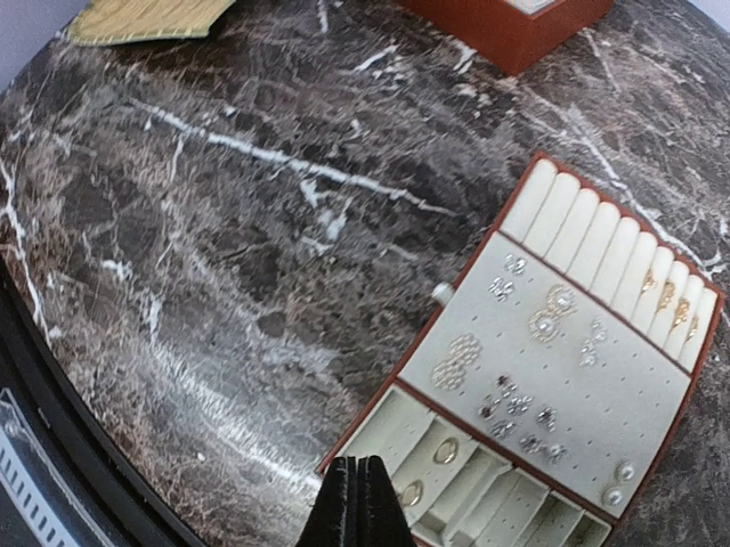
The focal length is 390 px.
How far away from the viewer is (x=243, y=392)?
0.664 feet

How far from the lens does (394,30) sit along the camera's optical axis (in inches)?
10.46

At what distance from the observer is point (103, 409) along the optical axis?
0.205 m

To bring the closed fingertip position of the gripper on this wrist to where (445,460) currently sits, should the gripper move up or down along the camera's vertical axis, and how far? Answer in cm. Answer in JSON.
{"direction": "down", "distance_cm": 3.5}

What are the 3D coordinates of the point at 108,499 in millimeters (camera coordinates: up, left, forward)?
(-144, 157, 187)

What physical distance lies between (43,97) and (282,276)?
14.13 inches

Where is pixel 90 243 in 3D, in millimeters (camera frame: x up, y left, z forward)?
(23, 191, 238)

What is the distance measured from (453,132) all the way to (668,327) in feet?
0.584

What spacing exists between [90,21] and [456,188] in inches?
16.13

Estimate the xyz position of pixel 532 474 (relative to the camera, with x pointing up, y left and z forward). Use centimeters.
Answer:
(-9.5, -8.5, 15.6)

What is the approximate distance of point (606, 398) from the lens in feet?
0.533

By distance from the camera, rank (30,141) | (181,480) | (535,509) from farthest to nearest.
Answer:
(30,141) → (181,480) → (535,509)

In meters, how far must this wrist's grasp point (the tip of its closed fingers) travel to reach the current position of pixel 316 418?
0.107

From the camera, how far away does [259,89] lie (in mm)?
259

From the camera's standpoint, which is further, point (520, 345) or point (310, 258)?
point (310, 258)

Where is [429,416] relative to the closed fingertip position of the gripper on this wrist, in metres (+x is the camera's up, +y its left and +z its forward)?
(-0.014, -0.034, 0.078)

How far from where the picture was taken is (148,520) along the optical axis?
0.603 ft

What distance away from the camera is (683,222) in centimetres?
20.5

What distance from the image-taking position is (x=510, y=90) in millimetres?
242

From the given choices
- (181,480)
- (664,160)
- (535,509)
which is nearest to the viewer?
(535,509)

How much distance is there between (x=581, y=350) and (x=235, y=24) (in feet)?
1.172

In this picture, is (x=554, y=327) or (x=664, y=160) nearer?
(x=554, y=327)

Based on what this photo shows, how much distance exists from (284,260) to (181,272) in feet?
0.218

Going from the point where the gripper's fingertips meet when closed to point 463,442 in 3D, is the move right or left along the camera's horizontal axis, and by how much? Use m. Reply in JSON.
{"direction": "right", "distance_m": 0.051}

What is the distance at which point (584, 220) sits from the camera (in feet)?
0.627

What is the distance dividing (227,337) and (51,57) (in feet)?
1.405

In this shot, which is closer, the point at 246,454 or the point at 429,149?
the point at 246,454
